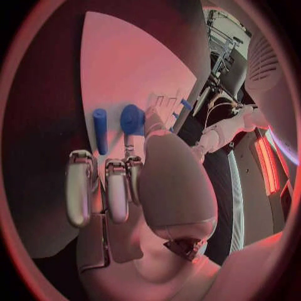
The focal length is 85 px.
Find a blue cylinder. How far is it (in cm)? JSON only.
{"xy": [100, 130], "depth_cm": 7.7}
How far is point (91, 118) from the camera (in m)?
0.078
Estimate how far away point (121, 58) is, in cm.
6.3
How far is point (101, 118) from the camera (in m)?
0.071
